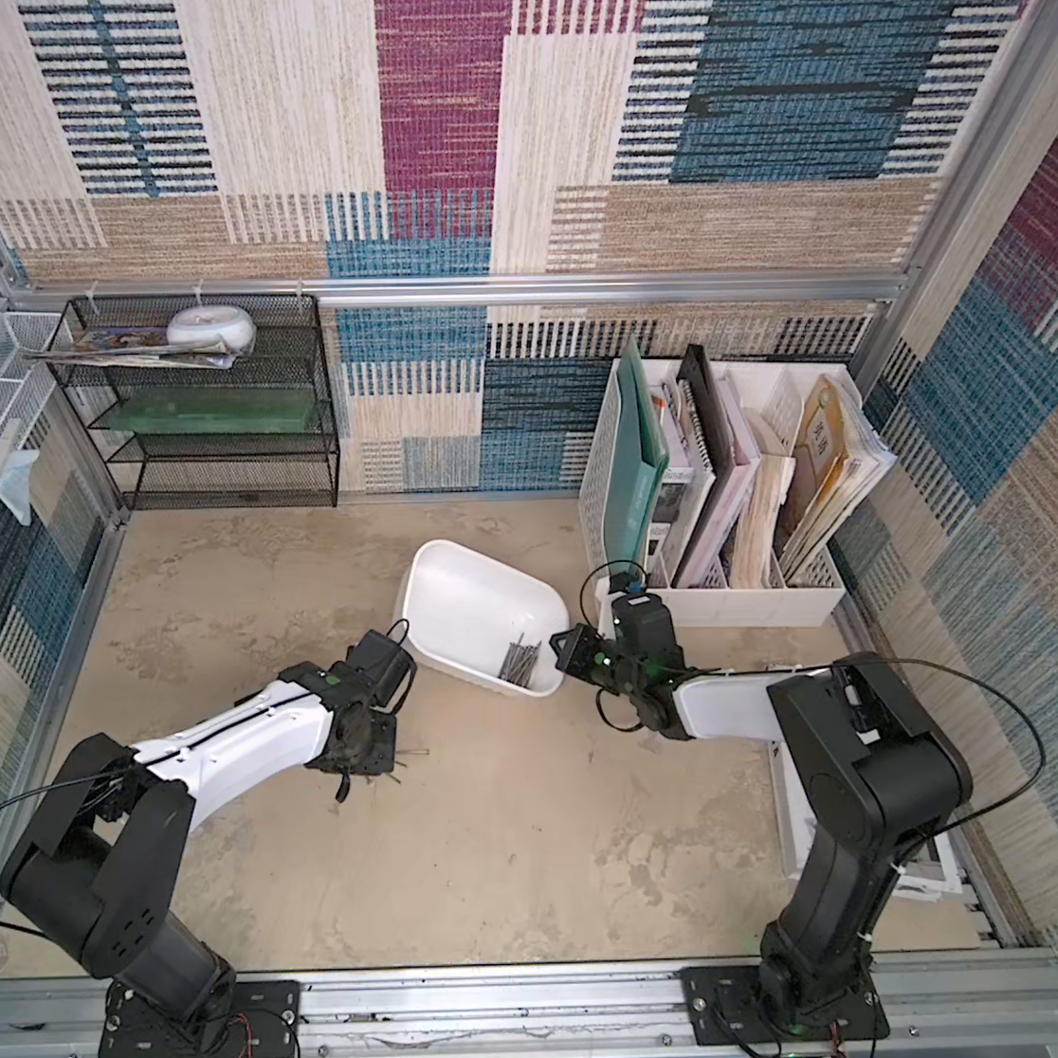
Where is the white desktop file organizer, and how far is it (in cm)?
(716, 495), 86.9 cm
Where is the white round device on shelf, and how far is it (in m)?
(200, 325), 0.911 m
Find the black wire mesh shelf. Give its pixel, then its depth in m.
(189, 402), 1.089 m
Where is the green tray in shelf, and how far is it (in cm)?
(219, 412), 96.3 cm
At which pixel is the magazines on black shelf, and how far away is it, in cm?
(213, 339), 80.3 cm
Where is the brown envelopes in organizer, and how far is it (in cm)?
(842, 460), 90.8 cm
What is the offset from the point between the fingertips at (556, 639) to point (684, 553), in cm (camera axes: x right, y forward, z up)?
16.4, -4.3, 11.9
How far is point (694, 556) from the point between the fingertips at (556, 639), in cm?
21.5
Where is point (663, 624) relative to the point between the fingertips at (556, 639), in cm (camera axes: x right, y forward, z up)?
7.9, -21.9, 3.9
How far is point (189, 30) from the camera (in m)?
0.73
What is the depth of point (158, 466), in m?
1.21
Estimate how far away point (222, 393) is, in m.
1.10
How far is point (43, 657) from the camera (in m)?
1.05
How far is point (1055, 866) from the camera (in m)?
0.78
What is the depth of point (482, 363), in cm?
107.6
